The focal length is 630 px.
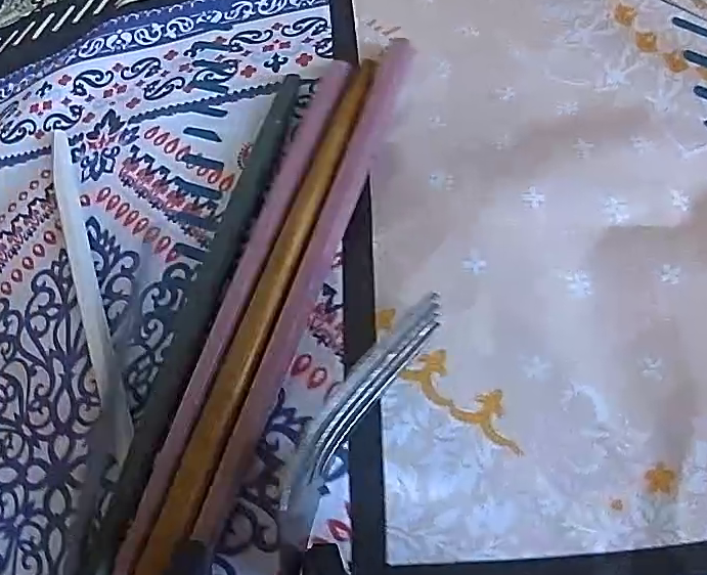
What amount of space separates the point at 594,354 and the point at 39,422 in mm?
136

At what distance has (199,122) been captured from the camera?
180mm

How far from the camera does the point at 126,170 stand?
178 millimetres

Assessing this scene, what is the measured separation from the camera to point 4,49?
23.1 centimetres

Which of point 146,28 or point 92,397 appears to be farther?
point 146,28

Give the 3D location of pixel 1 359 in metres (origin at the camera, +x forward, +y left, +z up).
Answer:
(0.159, 0.100, -0.018)

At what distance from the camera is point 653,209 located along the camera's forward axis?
0.14 meters

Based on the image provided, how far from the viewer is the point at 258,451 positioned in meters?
0.13

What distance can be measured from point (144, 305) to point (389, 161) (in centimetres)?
7.2

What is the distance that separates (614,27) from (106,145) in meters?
0.16

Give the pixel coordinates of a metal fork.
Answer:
[349, 399]

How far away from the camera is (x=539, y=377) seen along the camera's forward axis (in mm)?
127

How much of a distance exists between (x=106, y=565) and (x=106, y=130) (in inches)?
5.24

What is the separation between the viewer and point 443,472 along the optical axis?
0.402 ft

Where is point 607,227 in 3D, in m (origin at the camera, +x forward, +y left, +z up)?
(0.139, -0.059, 0.016)

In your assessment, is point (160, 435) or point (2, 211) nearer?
point (160, 435)

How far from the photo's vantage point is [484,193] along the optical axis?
148mm

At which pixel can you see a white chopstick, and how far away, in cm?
(93, 307), 15.7 cm

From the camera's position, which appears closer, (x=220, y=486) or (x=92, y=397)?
(x=220, y=486)
